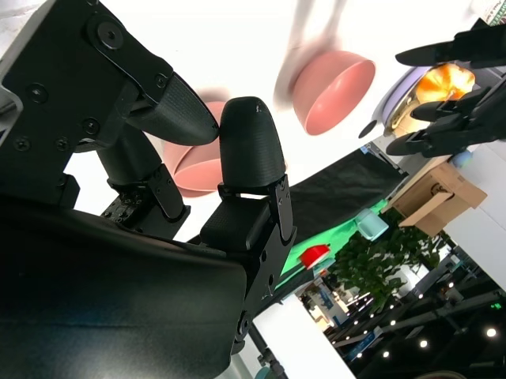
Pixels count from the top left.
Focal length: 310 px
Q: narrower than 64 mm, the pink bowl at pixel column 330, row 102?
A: No.
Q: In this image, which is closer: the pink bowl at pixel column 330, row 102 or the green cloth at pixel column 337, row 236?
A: pink bowl
